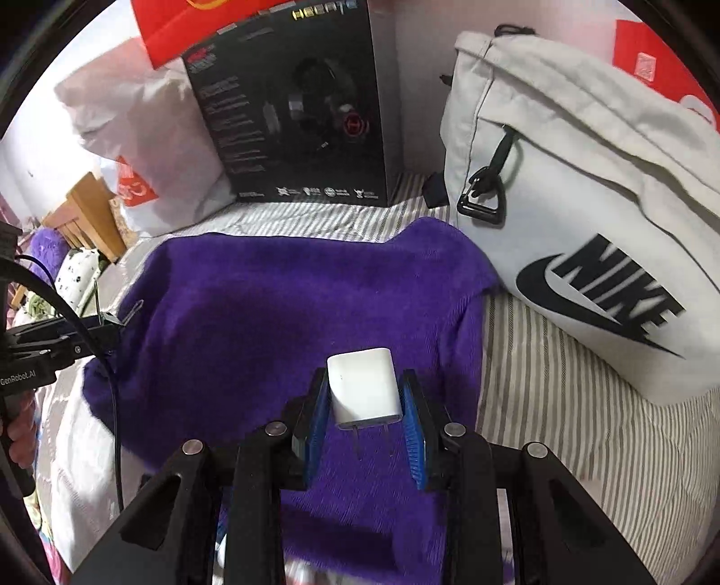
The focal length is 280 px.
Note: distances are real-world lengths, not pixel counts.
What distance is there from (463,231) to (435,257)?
0.033 metres

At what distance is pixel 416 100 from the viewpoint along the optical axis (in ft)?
0.811

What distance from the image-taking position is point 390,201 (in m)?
0.296

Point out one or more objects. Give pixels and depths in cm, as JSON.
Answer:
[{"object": "white charger", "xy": [363, 387], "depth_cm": 10.3}]

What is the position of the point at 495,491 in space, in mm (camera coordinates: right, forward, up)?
(30, 48, -43)

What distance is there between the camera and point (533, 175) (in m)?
0.130

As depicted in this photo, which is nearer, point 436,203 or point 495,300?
point 495,300

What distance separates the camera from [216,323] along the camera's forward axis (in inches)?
8.72

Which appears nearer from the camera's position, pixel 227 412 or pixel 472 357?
pixel 472 357

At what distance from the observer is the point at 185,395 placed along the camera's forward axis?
184 mm

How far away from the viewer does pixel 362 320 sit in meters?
0.206

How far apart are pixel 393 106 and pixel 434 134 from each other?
0.073 meters

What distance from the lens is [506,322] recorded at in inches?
7.74

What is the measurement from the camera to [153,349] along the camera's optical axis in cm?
21.1

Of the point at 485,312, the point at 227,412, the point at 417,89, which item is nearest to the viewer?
the point at 227,412

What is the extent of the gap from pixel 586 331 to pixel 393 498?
0.561 feet

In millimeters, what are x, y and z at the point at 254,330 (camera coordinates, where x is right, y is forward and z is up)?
(-91, 213, -20)

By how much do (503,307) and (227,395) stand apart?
226mm
